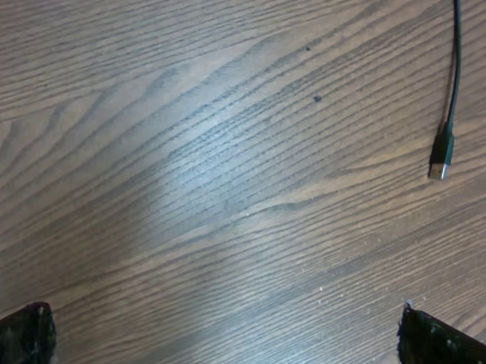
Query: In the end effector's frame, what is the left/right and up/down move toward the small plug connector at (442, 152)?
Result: right by 0.183 m, down by 0.027 m
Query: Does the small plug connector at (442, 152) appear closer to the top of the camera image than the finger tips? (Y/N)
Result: Y
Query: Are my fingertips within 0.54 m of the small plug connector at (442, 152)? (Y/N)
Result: Y
